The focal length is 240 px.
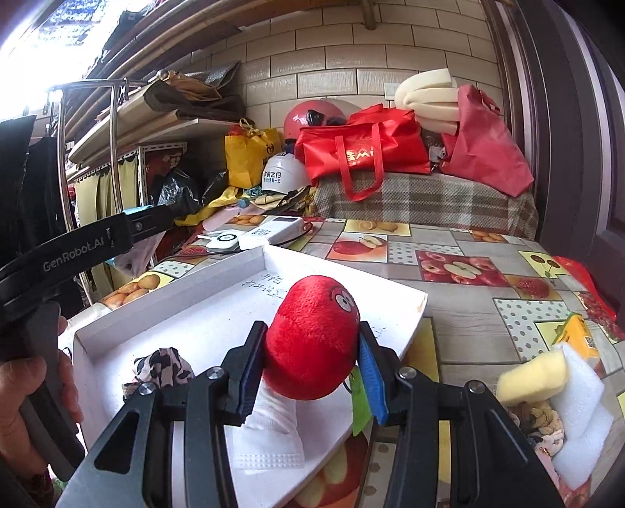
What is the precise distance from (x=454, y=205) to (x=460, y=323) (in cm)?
49.9

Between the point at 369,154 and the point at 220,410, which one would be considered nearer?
the point at 220,410

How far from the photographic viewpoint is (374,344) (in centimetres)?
9.3

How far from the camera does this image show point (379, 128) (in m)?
0.59

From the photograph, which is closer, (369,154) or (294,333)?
(294,333)

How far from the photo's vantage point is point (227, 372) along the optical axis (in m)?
0.07

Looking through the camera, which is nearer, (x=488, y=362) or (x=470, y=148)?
(x=488, y=362)

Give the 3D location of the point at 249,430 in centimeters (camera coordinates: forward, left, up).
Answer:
(11.5, 3.6, -9.8)

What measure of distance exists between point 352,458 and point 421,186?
681 millimetres

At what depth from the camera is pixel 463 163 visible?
559mm

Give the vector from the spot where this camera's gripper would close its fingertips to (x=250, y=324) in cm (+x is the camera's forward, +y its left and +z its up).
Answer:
(12.4, 6.6, -2.9)

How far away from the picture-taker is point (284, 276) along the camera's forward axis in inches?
13.60

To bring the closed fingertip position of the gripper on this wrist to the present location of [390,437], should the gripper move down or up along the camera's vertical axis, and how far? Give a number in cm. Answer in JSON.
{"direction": "down", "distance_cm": 8.7}

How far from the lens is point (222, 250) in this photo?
0.44m

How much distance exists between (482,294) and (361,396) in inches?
10.70

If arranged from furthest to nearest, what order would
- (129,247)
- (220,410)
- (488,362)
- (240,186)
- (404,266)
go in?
(240,186)
(404,266)
(488,362)
(129,247)
(220,410)

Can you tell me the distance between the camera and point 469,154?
0.52 metres

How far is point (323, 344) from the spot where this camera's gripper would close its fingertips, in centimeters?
3.7

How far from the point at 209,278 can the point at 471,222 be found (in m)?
0.68

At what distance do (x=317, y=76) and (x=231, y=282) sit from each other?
1026mm

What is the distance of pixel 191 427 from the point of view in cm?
4.8

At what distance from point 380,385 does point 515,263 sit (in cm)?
47.5

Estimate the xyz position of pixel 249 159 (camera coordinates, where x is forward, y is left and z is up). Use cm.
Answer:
(84.3, 23.4, 40.3)

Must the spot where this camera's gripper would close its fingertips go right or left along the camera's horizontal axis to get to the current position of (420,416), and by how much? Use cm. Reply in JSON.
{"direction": "right", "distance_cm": 3.0}

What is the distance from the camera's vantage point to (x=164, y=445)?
0.05 m

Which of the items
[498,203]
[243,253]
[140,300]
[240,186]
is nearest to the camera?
[140,300]

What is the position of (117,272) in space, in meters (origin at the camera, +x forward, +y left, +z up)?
(1.100, 1.151, -0.050)
